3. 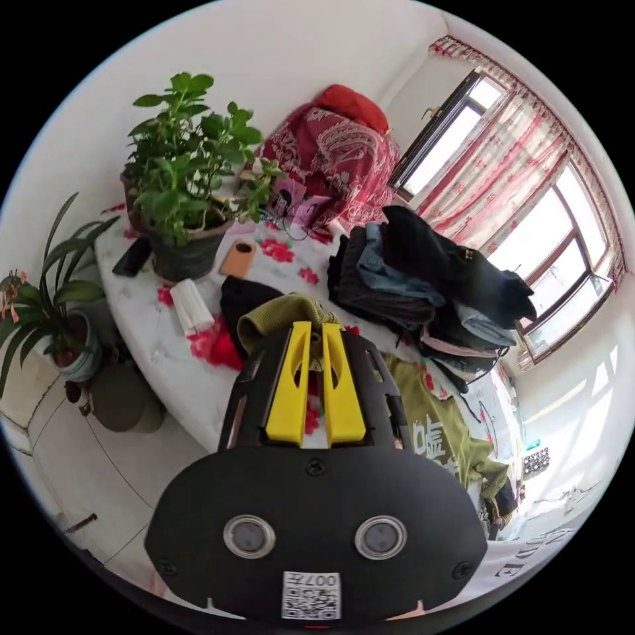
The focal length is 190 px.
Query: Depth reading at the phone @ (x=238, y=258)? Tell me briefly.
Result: In this image, the depth of the phone @ (x=238, y=258) is roughly 58.2 cm.
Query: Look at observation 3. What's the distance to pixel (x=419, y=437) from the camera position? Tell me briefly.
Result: Seen from the camera, pixel (x=419, y=437) lies at a depth of 48.4 cm.
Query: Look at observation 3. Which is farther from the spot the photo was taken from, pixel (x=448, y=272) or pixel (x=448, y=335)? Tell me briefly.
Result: Comparing pixel (x=448, y=272) with pixel (x=448, y=335), the object at greater depth is pixel (x=448, y=335).
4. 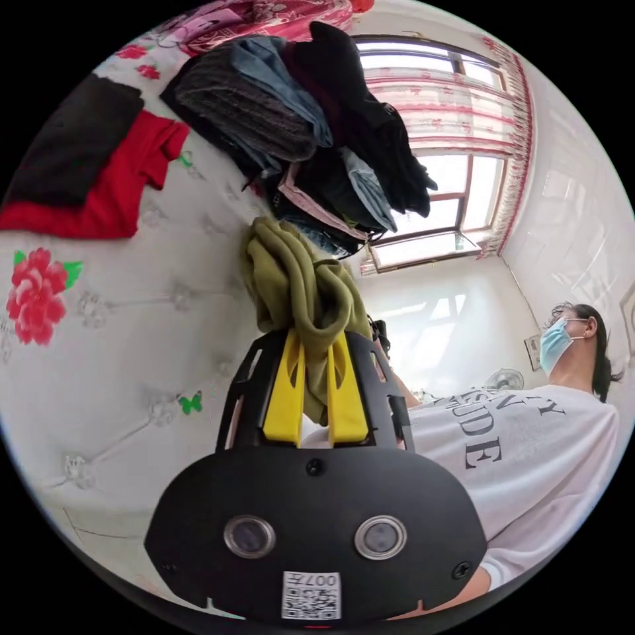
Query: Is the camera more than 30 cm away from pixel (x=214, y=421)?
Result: no
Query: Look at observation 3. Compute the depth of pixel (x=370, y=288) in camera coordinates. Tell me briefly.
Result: Pixel (x=370, y=288) appears at a camera distance of 57.3 cm.
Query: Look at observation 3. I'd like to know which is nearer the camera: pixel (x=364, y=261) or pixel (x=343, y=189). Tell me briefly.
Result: Of pixel (x=364, y=261) and pixel (x=343, y=189), the camera is closer to pixel (x=364, y=261).
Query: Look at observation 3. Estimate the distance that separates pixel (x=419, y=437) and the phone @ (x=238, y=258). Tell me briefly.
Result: Pixel (x=419, y=437) and the phone @ (x=238, y=258) are 85.5 cm apart.
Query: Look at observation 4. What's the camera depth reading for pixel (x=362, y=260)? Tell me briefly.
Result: From where the picture was taken, pixel (x=362, y=260) is about 258.7 cm away.
